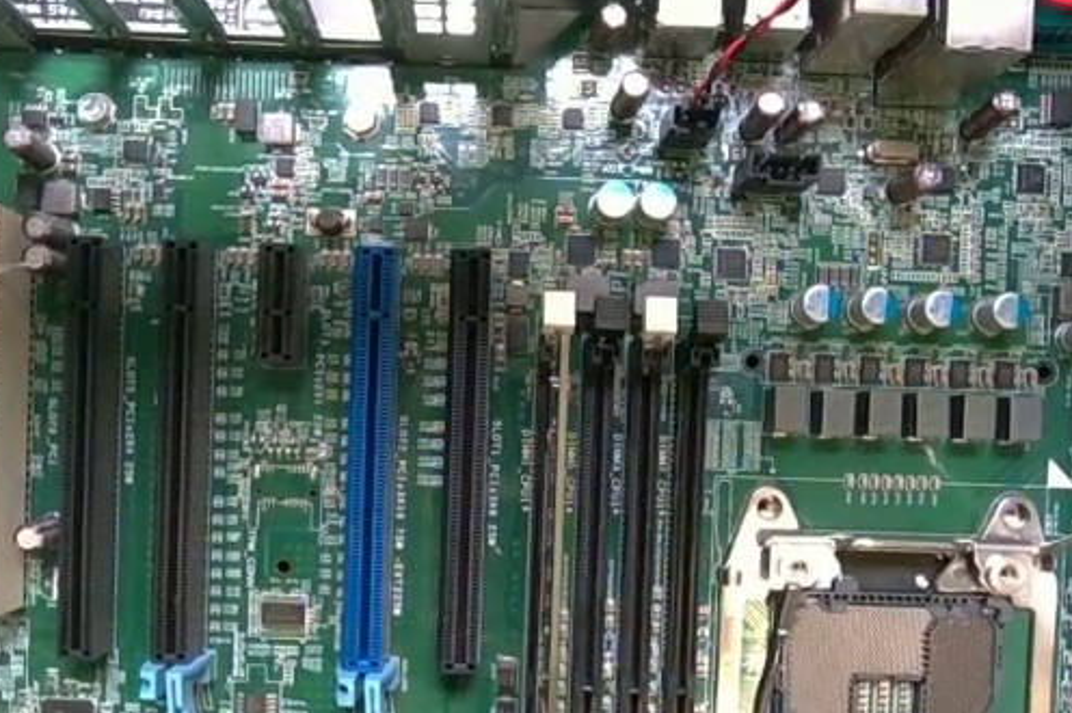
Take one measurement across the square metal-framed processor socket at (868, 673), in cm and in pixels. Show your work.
Actual size ≈ 7.5 cm
Endpoints: (729, 670), (1055, 679)
Apparent size = √((1055 − 729)² + (679 − 670)²) = 326 px
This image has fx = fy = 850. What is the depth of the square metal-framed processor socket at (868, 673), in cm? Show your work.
Depth = focal length × actual size / apparent size = 850 × 7.5 / 326 = 19.6 cm
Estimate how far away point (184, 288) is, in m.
0.182
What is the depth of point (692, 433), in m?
0.188
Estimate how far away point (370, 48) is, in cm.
18.6
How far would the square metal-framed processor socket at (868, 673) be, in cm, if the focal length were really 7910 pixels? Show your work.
Depth = focal length × actual size / apparent size = 7910 × 7.5 / 326 = 182.0 cm
